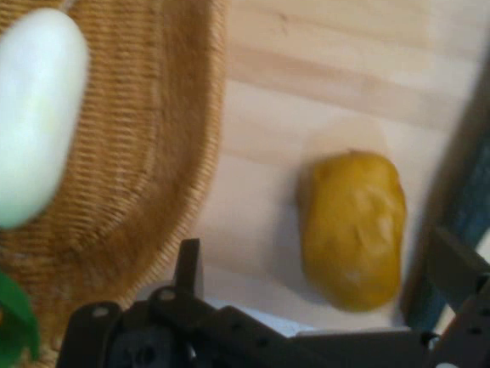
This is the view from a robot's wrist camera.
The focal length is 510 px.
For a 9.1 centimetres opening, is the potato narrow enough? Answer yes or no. yes
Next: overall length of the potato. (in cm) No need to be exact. 9 centimetres
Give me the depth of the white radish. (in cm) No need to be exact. 27 centimetres
